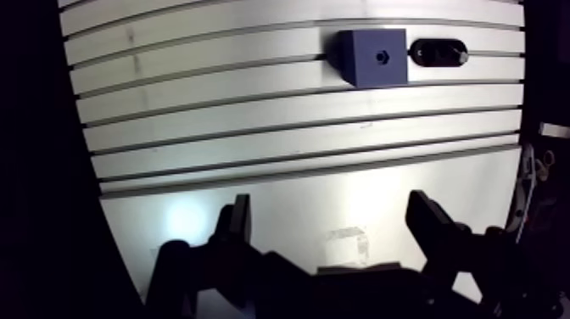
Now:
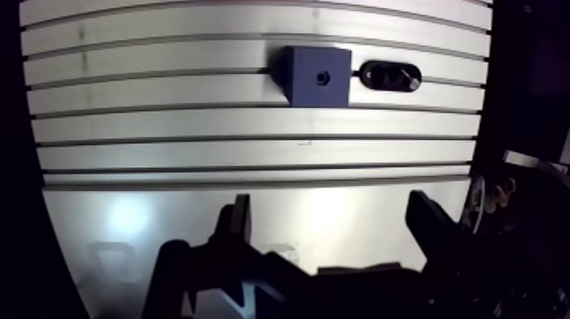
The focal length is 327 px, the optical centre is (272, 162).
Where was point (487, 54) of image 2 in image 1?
[522, 24]
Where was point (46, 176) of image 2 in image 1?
[102, 185]
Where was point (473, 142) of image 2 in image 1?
[519, 111]
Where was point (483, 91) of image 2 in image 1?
[523, 60]
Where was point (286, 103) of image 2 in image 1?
[346, 86]
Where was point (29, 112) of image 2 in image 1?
[80, 121]
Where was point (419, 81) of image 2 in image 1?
[467, 54]
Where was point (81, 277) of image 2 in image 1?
[143, 284]
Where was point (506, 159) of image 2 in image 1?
[542, 132]
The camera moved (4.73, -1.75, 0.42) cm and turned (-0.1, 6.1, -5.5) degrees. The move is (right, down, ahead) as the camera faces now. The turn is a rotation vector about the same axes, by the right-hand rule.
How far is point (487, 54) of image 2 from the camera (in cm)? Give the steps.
Match in image 1: (522, 24)
Lens distortion: too large to triangulate
Depth ≈ 46.2 cm
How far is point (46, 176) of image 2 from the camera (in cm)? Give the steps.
Match in image 1: (102, 185)
Lens distortion: too large to triangulate
Depth ≈ 47.2 cm
